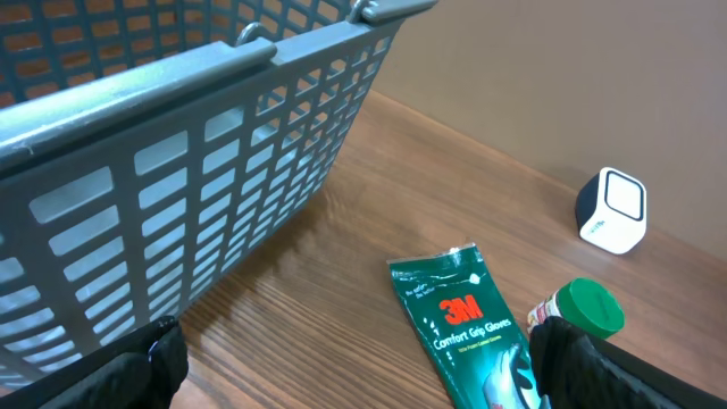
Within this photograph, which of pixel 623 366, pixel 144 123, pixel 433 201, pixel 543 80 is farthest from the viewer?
pixel 543 80

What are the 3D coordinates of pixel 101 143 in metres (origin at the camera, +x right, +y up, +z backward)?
(-0.086, 0.021, -0.120)

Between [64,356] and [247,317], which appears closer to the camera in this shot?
[64,356]

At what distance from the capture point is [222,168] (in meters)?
0.211

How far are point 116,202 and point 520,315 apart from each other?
1.517 feet

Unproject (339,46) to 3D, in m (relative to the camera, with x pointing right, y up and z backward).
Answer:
(-0.013, 0.088, -0.201)

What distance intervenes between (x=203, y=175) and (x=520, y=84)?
2.041ft

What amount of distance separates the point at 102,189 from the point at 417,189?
0.471 metres

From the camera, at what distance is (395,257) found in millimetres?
472

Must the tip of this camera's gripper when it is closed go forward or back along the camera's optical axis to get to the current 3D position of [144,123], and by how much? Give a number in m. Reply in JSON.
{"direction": "forward", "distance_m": 0.034}

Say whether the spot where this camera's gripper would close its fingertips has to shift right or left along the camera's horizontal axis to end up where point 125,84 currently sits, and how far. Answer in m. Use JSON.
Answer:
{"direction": "left", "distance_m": 0.070}

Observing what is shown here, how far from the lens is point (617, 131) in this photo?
648 millimetres

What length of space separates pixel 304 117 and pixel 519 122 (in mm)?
560

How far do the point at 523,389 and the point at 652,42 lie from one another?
0.548 meters

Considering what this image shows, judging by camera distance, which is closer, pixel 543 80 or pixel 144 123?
pixel 144 123

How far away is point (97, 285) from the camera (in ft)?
0.598

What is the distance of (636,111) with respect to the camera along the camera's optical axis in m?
0.619

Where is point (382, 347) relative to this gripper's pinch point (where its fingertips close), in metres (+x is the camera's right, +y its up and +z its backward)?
(0.021, -0.113, -0.287)

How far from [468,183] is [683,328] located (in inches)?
15.15

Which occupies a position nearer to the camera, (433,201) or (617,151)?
(433,201)

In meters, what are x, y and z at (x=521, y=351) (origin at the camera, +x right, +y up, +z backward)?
(0.180, -0.164, -0.413)

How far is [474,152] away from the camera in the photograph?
0.709 metres

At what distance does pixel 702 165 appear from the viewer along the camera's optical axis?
0.635m

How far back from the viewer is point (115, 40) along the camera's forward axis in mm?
379

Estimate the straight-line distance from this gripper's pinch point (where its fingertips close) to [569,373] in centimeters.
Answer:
5.0

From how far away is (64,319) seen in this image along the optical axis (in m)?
0.176

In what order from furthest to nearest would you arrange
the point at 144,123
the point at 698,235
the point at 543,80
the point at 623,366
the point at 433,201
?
the point at 698,235, the point at 543,80, the point at 433,201, the point at 144,123, the point at 623,366
